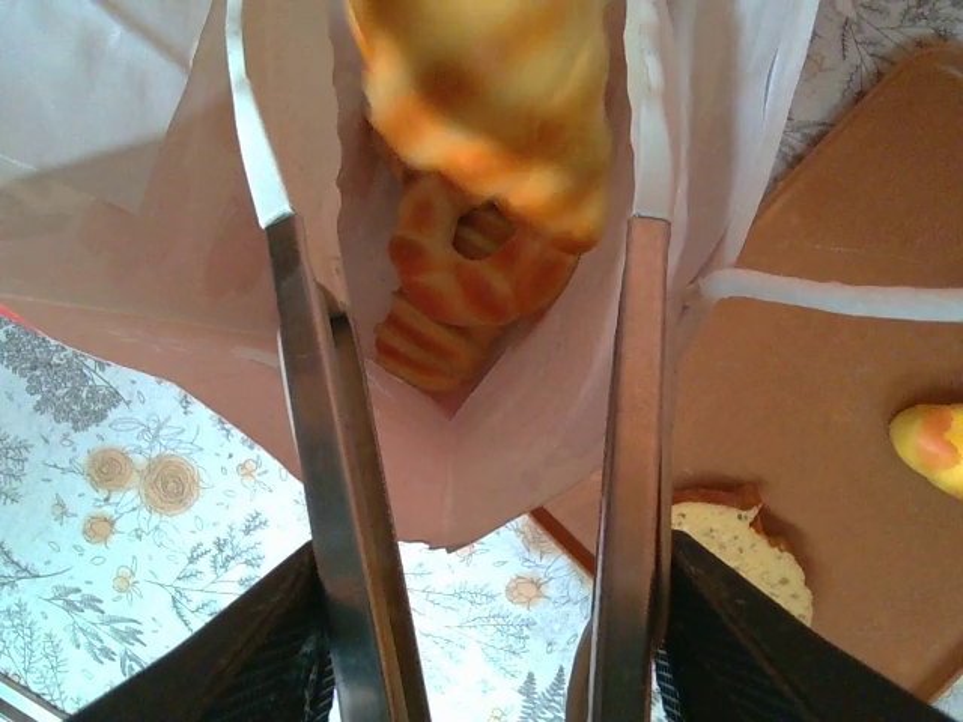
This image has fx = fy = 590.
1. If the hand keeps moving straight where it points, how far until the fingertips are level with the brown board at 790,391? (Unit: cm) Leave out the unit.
23.5
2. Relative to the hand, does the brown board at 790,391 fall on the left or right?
right
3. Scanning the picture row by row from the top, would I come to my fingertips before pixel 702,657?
yes
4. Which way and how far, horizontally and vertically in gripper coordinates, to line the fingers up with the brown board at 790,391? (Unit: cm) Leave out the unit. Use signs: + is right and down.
[18.1, 9.9]
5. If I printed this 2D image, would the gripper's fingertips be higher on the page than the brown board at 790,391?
no
